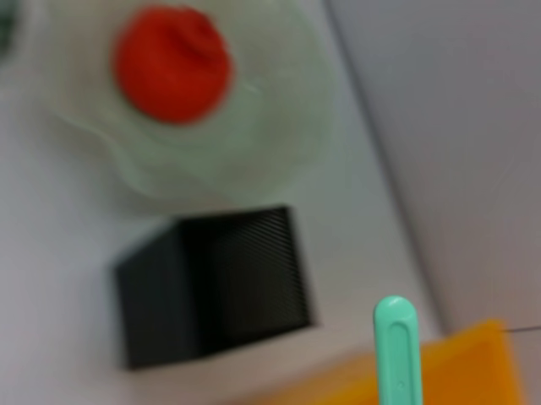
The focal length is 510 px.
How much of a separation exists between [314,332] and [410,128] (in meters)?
0.196

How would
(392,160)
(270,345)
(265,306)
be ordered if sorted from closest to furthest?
(265,306), (270,345), (392,160)

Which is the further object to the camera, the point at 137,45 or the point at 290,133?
the point at 290,133

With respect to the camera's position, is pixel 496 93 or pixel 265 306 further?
pixel 496 93

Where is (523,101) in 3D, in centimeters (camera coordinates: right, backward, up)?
(17.8, -37.2, 7.4)

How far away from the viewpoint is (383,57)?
461 mm

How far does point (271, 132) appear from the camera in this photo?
1.366 ft

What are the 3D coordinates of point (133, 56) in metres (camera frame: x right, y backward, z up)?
(-0.093, -0.339, 0.097)

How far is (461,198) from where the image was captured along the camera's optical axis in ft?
1.403

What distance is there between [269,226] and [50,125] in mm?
168

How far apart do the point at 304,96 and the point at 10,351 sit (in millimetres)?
283

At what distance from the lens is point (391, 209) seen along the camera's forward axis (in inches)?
19.19

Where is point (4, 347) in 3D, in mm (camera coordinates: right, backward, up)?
(-151, -288, -80)

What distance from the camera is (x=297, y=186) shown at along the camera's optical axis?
44.2 centimetres

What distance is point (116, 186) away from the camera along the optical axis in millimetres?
353

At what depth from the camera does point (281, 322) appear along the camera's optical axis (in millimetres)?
279

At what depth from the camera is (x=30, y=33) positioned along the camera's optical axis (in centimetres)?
35.2

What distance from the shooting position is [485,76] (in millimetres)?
390

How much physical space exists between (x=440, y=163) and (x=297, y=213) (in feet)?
0.423

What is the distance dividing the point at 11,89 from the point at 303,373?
286mm

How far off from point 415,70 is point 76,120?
27.4 centimetres

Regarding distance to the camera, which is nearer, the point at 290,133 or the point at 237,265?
the point at 237,265

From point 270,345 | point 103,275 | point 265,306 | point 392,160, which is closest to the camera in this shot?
point 265,306
